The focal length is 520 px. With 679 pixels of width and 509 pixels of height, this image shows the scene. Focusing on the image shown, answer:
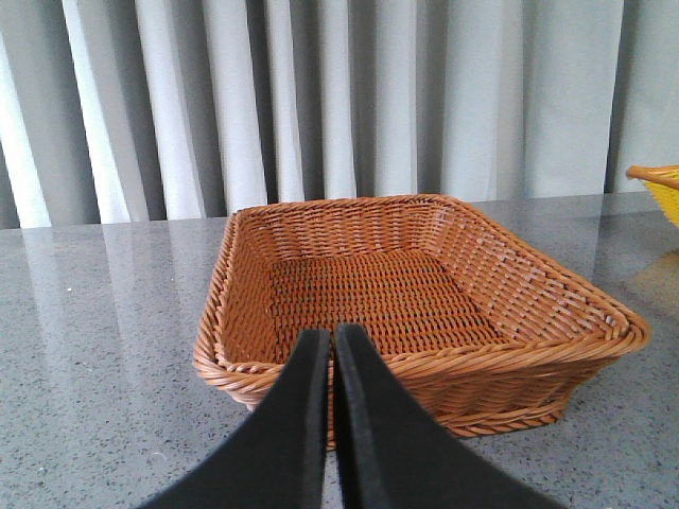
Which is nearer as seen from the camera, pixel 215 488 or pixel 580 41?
pixel 215 488

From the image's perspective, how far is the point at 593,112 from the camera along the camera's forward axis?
754 millimetres

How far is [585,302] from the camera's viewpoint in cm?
31.7

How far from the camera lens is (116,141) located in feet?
2.343

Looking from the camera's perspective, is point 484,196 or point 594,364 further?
point 484,196

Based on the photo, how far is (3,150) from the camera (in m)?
0.714

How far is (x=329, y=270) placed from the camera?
1.661 feet

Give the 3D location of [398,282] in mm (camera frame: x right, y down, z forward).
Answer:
(53, 47, 473)

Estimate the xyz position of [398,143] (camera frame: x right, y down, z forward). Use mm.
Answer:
(85, -127, 759)

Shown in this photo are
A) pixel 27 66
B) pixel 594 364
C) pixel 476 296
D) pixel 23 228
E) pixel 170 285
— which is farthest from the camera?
pixel 23 228

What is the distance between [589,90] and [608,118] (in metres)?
0.051

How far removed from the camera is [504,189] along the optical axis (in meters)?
0.796

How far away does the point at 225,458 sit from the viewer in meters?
0.067

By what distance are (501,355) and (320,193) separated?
1.890 feet

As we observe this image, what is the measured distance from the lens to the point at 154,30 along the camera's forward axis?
0.677 meters

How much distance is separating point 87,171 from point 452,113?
533 millimetres

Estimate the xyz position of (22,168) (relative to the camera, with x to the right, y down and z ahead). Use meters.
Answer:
(-0.428, -0.085, 0.708)

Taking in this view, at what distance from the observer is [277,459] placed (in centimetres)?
6.6

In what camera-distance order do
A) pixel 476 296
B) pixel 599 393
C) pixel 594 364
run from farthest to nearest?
pixel 476 296, pixel 599 393, pixel 594 364

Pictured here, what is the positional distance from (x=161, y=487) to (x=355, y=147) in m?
0.581

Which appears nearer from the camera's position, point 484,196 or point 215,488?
point 215,488

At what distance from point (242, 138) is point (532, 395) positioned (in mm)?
559

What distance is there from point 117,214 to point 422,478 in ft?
2.492
